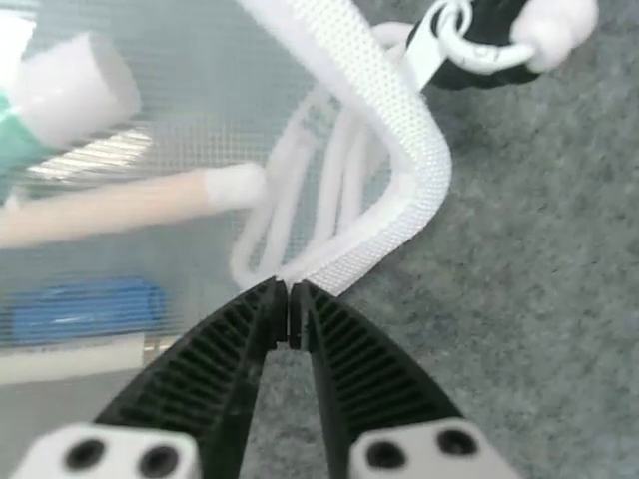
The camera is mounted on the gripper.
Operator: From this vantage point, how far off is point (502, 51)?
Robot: 108 mm
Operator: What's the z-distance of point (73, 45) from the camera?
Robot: 105 mm
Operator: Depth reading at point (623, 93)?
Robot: 117 mm
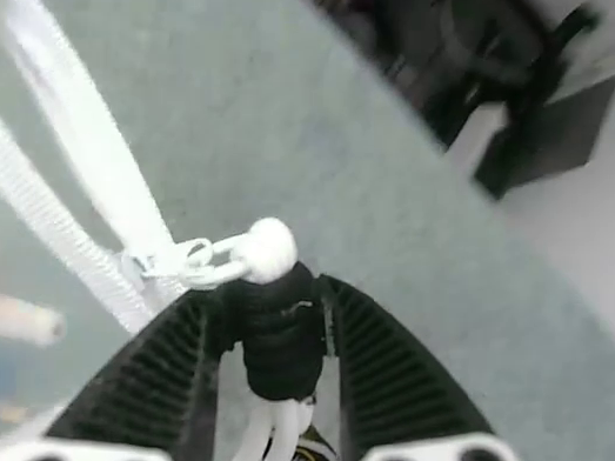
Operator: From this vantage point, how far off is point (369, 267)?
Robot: 361 mm
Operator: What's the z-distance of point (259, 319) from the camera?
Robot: 120 mm
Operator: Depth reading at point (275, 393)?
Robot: 135 mm
